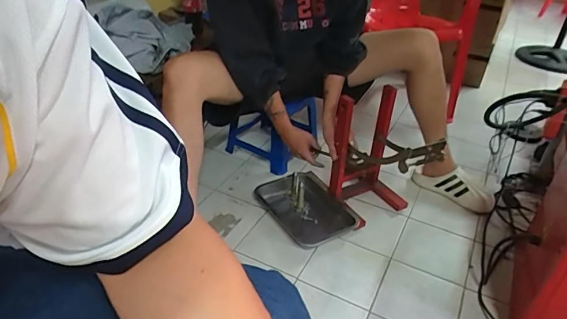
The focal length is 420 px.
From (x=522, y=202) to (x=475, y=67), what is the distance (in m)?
0.737

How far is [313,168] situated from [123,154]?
1.054 m

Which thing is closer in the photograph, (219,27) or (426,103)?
(219,27)

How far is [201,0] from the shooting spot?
3.968 feet

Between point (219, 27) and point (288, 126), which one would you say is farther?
point (288, 126)

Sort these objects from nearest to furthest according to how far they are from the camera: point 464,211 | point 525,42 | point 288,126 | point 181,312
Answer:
point 181,312 < point 288,126 < point 464,211 < point 525,42

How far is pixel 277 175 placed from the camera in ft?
4.664

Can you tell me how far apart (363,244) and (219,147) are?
0.612 metres

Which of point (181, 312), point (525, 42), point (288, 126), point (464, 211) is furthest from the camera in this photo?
point (525, 42)

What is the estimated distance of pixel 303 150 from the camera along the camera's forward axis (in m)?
1.227

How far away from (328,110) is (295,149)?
14.8cm

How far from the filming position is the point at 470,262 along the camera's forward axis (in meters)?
1.186

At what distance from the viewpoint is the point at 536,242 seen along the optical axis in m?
0.980

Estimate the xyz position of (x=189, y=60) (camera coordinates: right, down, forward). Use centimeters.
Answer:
(-21.0, -22.0, 94.3)

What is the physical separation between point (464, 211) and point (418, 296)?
1.297ft

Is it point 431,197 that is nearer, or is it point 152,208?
point 152,208

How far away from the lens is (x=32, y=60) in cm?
22.3

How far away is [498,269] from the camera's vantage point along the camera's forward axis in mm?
1187

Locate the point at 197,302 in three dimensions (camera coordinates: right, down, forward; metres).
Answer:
(-0.062, 0.103, 0.305)

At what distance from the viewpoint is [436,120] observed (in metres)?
1.341

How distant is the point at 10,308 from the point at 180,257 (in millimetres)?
166

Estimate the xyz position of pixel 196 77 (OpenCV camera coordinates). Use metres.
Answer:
(-0.194, -0.183, 0.943)

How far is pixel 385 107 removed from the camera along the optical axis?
3.980 ft
